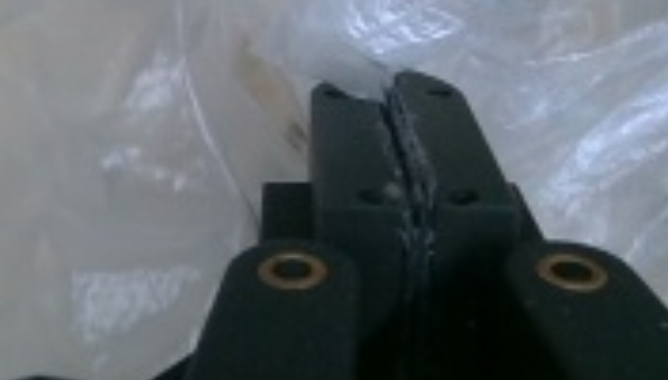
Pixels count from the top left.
Can you tell how far the surface at x=9, y=157 is from the camera?
a) 11 cm
b) 24 cm
a) 11 cm
In this picture, how far from the camera is the surface at x=502, y=51?
a) 12 cm
b) 8 cm
c) 17 cm
d) 26 cm
a) 12 cm
the depth at the surface at x=358, y=55?
a) 1 cm
b) 3 cm
c) 11 cm
d) 6 cm
c) 11 cm
Determine the distance from the surface at x=597, y=169 to the surface at x=358, y=55.
a) 2 cm
b) 4 cm
b) 4 cm
Tell which is farther away: the surface at x=138, y=172 or the surface at x=347, y=123.
a) the surface at x=347, y=123
b) the surface at x=138, y=172
b) the surface at x=138, y=172
The surface at x=191, y=210 is how far from the camera?
a) 11 cm
b) 5 cm
c) 50 cm
d) 23 cm
a) 11 cm
Let me know the depth of the surface at x=597, y=169.
a) 6 cm
b) 11 cm
b) 11 cm
